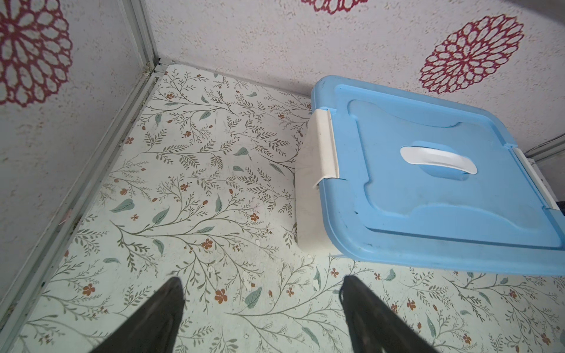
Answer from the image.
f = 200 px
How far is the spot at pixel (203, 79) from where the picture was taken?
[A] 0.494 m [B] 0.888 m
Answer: A
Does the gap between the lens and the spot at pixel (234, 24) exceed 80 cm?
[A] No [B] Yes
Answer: A
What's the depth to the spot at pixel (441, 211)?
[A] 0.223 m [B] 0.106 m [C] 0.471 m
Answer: A
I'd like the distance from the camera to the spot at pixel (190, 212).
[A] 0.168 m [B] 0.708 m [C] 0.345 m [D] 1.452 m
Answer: C
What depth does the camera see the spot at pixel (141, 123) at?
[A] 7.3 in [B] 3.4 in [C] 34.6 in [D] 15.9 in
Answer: D
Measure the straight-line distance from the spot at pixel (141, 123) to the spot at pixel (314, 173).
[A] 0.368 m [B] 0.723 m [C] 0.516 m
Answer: A
